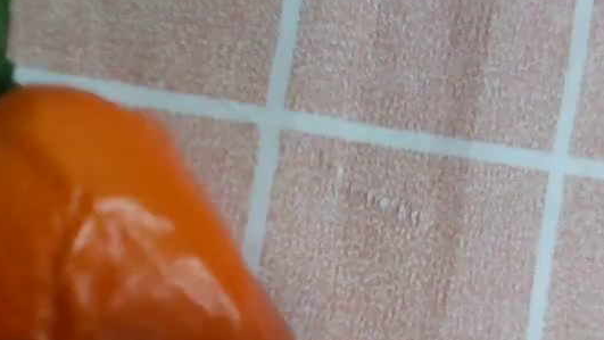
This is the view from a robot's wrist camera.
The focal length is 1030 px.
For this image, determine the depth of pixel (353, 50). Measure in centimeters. 18.6 cm
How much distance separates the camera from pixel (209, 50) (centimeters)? 17.7 cm
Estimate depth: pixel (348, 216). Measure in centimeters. 18.7 cm
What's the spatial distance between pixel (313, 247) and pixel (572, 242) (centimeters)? 5.1 cm
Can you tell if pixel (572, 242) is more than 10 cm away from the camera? yep
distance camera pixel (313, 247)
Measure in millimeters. 185 mm
